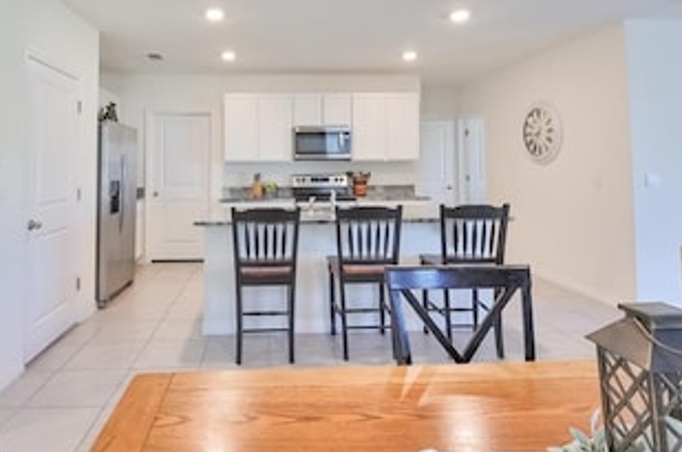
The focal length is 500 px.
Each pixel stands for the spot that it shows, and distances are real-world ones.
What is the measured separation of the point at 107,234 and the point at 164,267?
1731 mm

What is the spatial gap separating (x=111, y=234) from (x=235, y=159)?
6.33ft

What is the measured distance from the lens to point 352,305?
4.00 meters

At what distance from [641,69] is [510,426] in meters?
4.35

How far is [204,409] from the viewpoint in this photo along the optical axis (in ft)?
3.49

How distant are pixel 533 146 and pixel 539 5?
222 centimetres

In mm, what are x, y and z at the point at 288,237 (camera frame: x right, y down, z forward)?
(-395, 43, 3449)

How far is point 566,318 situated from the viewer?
435 centimetres

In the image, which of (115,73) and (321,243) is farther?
(115,73)

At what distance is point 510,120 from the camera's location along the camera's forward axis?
20.3 ft

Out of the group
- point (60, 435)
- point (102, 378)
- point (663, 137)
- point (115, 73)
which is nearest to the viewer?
point (60, 435)

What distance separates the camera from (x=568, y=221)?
537 cm

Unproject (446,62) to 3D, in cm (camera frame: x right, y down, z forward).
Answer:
(118, -195, 573)

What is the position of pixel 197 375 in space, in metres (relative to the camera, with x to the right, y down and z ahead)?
(-0.35, 0.34, 1.19)

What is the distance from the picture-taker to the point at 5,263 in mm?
2641

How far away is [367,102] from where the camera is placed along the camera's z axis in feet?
19.7

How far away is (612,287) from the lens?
484cm

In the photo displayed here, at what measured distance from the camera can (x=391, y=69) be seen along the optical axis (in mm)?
5971

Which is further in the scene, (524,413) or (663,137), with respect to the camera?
(663,137)

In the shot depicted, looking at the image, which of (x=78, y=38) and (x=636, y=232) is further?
(x=636, y=232)

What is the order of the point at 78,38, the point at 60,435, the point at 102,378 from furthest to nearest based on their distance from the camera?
the point at 78,38 > the point at 102,378 > the point at 60,435

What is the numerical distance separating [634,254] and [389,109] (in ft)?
9.49

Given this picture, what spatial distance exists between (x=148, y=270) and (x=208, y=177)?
1.34 meters
